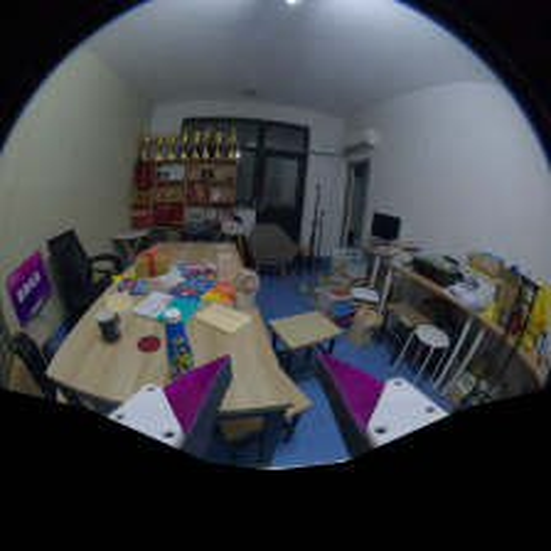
Does this frame include the table? -> Yes.
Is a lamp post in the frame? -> No.
What distance is point column 426, row 143 from the camera at? Report lengths in cm. -> 157
